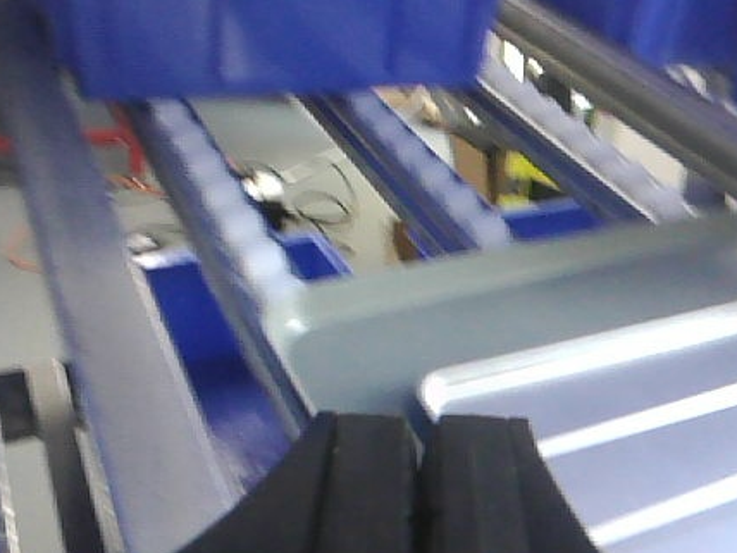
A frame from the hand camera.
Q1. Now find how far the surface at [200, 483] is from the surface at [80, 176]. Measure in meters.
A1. approx. 0.22 m

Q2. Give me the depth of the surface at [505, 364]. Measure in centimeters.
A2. approx. 41 cm

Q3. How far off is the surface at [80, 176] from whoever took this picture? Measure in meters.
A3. approx. 0.44 m

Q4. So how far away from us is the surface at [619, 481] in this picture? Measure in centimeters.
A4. approx. 35 cm

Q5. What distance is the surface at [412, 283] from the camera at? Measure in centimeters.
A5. approx. 45 cm

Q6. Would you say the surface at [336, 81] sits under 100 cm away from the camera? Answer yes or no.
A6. yes

